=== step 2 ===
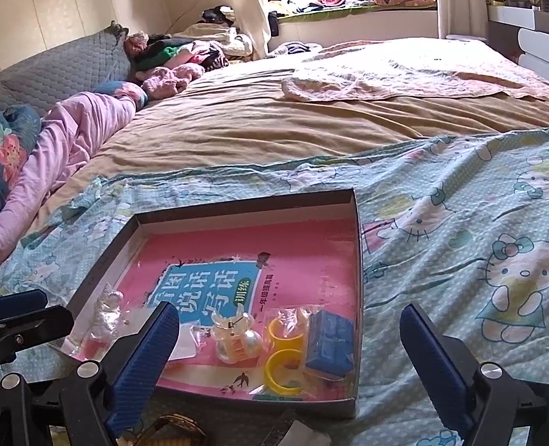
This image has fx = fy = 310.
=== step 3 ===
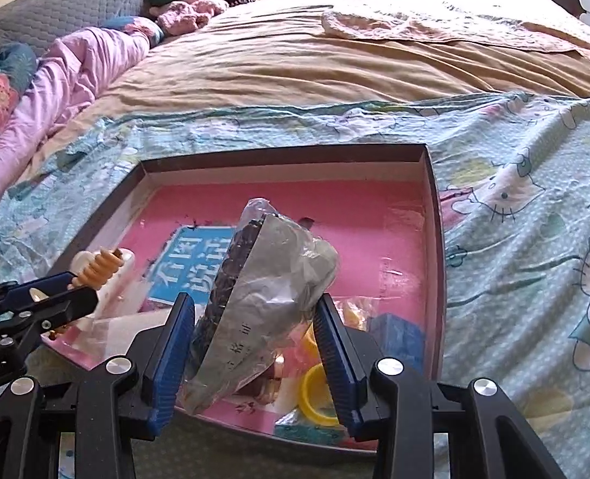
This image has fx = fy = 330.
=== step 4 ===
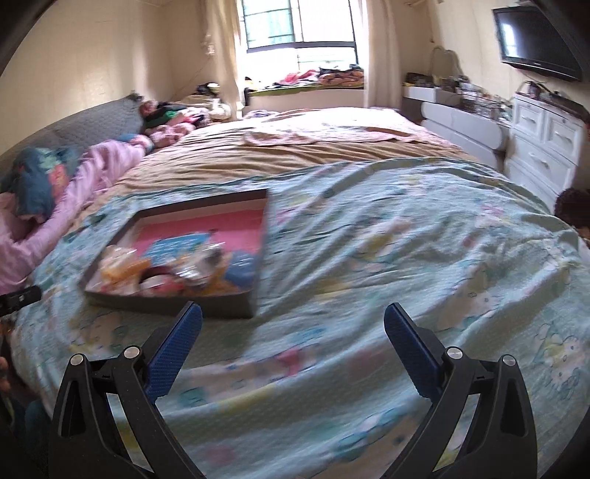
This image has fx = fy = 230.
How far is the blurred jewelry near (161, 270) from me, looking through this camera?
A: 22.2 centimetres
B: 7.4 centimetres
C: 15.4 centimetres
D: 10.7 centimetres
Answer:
A
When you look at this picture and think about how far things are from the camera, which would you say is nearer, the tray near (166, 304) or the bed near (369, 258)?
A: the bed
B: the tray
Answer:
B
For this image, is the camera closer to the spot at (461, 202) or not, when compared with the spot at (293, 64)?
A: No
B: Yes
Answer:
B
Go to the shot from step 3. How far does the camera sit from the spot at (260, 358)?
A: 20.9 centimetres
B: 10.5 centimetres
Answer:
B
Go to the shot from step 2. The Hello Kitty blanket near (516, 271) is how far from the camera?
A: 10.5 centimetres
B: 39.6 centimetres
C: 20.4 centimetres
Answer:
C
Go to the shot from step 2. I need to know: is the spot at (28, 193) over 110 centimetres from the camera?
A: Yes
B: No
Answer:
B
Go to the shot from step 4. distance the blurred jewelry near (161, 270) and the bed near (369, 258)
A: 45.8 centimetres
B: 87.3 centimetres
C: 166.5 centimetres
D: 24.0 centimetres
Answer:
D
